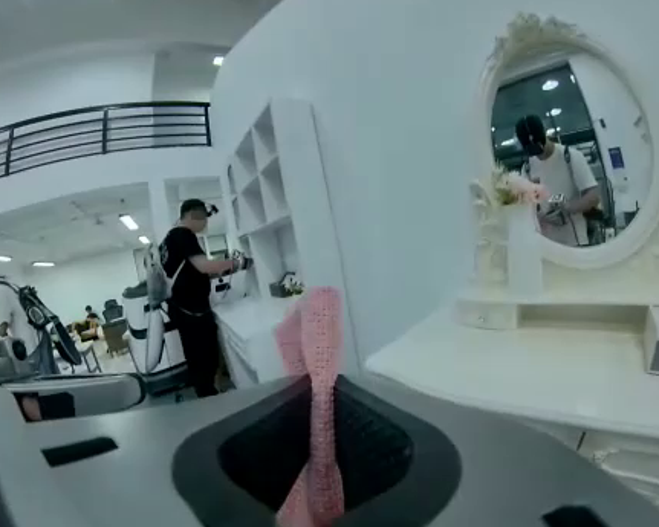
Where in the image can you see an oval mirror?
(563, 136)

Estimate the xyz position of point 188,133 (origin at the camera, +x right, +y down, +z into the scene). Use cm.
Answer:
(-224.2, -207.4, 304.4)

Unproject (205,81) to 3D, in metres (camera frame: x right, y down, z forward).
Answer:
(-2.437, -3.590, 3.494)

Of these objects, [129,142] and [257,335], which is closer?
[257,335]

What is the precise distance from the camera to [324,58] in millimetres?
992

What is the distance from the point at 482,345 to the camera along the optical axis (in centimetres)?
48.9

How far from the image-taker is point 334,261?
1.240 meters

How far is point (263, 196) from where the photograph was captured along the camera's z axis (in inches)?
51.98

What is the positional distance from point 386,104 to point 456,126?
328 mm

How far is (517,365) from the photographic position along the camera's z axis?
1.233 ft

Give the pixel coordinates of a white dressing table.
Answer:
(607, 371)

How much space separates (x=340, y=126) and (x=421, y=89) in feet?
1.503

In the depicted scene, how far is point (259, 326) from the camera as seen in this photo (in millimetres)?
1060

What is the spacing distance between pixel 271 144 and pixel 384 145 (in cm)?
77.6

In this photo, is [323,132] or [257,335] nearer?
[257,335]

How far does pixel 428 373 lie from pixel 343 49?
1369 mm

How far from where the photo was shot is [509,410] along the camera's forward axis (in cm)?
29.2

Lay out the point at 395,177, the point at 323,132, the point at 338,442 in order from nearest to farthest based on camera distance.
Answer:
the point at 338,442 → the point at 395,177 → the point at 323,132

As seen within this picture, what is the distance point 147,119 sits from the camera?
107.36 inches
